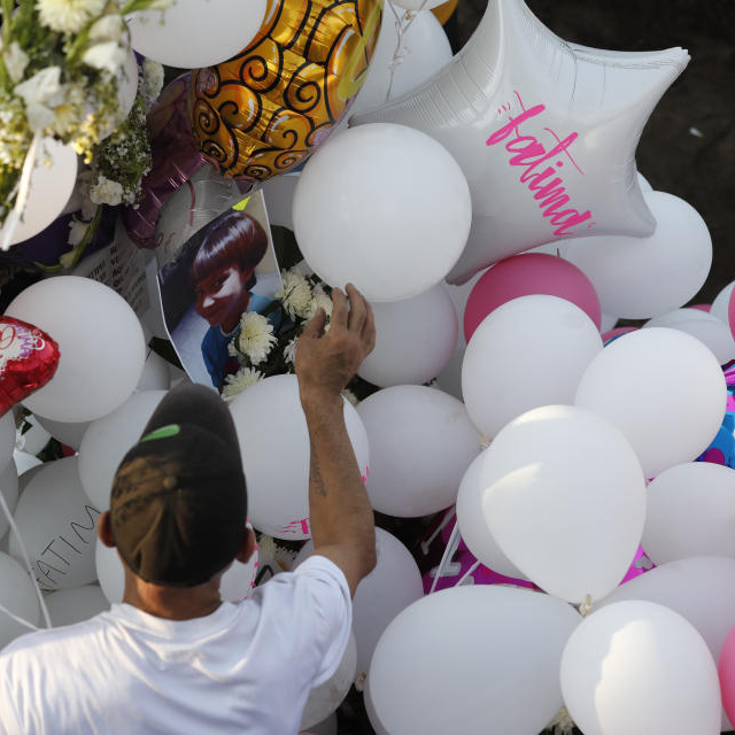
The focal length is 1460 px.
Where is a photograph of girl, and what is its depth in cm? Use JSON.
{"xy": [219, 292], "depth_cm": 205.7}
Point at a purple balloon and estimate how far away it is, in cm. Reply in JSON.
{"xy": [164, 161], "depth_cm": 215.5}
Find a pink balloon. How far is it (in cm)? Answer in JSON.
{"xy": [527, 285], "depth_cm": 221.6}
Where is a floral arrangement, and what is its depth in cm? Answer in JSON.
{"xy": [271, 340], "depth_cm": 214.0}
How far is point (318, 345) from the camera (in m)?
1.800
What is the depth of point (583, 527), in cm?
180.7
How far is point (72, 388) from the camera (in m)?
1.886
